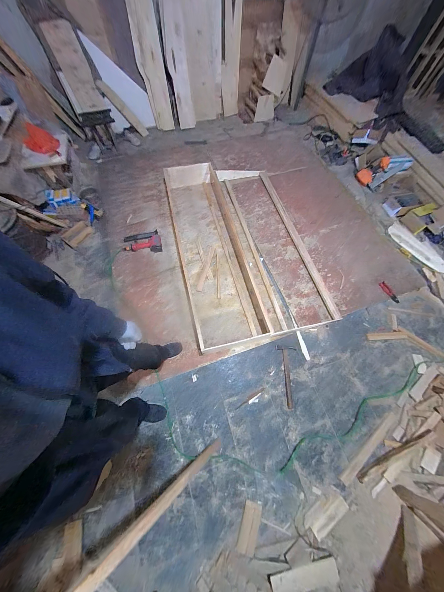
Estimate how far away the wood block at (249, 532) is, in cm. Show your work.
Edge pixels: (255, 502), (244, 555)
Physical size ≈ 28.0 cm
Size in pixels = √((255 - 244)² + (555 - 502)²) = 54 px
Focal length ≈ 190 px
Distance = focal length · physical size / size in pixels = 190 · 28.0 / 54 = 98.5 cm
